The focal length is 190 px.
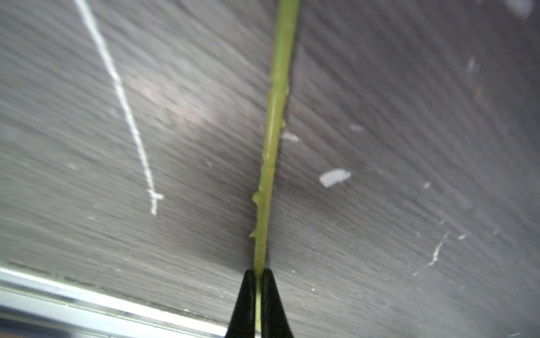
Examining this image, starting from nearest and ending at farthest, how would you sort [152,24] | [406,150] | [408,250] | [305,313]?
[152,24] < [406,150] < [408,250] < [305,313]

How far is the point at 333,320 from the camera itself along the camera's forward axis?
0.425 ft

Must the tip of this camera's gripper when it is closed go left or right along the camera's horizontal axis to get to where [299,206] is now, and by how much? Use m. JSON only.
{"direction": "right", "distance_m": 0.018}

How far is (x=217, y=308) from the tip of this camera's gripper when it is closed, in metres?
0.043

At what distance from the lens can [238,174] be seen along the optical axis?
70mm

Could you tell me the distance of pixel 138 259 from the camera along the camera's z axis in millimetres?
91

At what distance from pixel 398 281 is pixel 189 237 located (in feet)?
0.392

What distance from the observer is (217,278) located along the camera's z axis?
0.100 meters

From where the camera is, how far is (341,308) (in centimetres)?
12.1

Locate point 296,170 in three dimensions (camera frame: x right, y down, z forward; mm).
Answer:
(14, 0, 70)

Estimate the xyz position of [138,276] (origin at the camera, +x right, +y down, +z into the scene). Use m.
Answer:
(-0.062, 0.051, 0.097)

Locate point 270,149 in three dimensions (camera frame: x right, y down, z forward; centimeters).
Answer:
(0.4, -0.7, 6.3)

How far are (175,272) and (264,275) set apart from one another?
1.83 inches

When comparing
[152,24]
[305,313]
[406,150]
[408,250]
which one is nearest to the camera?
[152,24]

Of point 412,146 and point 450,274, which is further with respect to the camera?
point 450,274

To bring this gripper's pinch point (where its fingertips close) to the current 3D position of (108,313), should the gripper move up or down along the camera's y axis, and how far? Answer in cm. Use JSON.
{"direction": "down", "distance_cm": 2.9}

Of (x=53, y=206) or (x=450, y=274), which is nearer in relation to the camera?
(x=53, y=206)

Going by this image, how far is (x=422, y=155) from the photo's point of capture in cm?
6.9

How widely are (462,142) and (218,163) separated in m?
0.088

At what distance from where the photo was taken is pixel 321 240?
8.9cm

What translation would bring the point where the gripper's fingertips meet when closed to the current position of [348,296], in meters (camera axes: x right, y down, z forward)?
(0.055, 0.021, 0.020)

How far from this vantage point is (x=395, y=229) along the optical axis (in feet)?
0.288

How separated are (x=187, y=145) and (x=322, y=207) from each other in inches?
2.28

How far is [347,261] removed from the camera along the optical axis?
98mm

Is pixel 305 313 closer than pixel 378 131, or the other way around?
pixel 378 131

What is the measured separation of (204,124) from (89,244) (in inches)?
3.05

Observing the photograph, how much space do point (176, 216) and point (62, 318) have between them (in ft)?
0.357
